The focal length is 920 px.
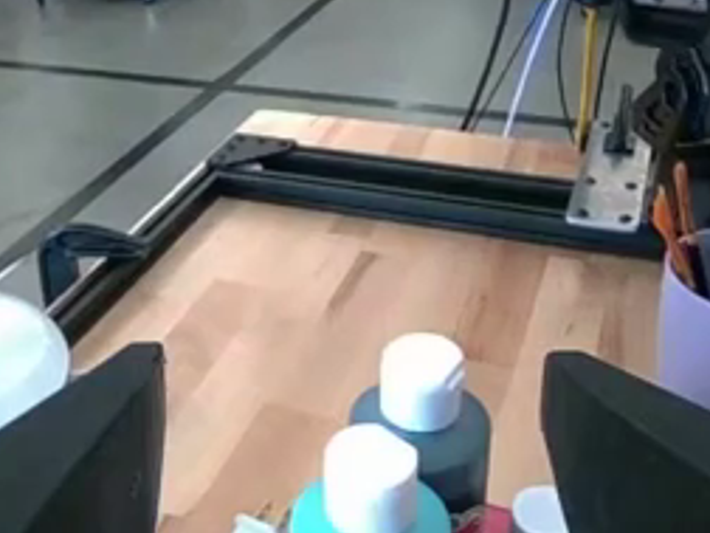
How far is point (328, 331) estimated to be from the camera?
23.55 inches

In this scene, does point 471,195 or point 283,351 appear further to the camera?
point 471,195

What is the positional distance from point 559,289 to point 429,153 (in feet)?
0.687

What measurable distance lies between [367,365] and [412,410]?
0.267 m

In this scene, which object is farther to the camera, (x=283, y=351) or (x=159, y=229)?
(x=159, y=229)

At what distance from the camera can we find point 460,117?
302.2cm

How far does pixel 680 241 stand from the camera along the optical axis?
1.436ft

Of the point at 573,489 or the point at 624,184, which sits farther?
the point at 624,184

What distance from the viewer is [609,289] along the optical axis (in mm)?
638

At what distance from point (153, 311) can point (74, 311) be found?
0.174 ft

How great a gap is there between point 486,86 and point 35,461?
3.189 metres

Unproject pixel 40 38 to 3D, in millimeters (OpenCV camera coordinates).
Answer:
(-1361, -986, 3800)

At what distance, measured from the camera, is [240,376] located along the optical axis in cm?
56.1

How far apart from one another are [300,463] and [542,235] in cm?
28.1

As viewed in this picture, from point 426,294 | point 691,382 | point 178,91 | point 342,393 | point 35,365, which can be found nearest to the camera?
point 35,365

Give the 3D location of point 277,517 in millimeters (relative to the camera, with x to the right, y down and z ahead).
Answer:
(-40, 126, 464)

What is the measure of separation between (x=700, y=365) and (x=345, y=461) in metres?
0.217

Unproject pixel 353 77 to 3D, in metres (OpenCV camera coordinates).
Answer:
(-0.012, -0.692, 3.333)

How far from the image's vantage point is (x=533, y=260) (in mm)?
670

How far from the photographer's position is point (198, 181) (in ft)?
2.452

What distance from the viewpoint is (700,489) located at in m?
0.077

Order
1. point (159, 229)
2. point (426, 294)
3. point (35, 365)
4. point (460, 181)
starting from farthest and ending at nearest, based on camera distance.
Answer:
point (460, 181) > point (159, 229) > point (426, 294) > point (35, 365)

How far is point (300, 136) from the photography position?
83.0 centimetres
